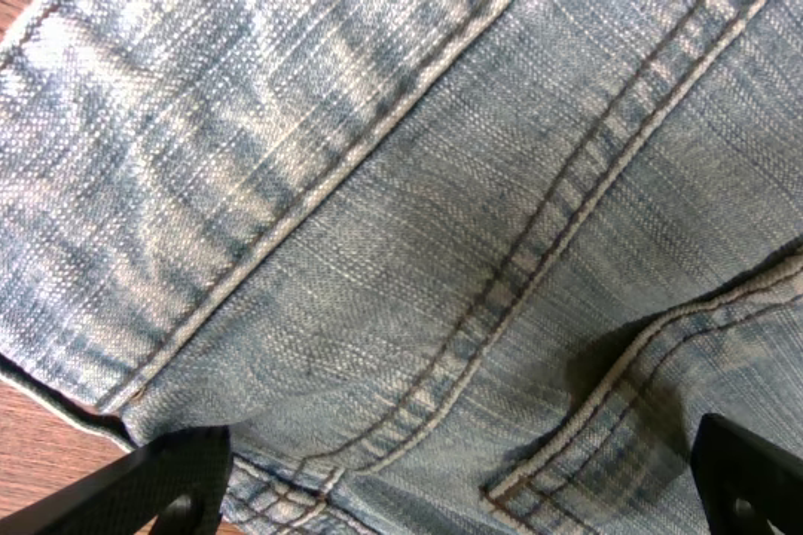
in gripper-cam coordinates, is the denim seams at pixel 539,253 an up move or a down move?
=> Up in the wrist-cam view.
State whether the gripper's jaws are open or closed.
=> The jaws are open, with a wide gap between them.
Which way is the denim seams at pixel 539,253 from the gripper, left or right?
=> Right for the denim seams at pixel 539,253.
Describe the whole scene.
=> A faded blue denim garment with stitched seams and a pocket fills most of the view. It lies on a reddish-brown wood-grained surface, which shows at the left corners. Two dark gripper fingers reach in from the bottom corners.
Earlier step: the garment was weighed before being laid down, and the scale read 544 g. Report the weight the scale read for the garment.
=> The scale read 544 g.
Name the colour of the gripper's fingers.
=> Black
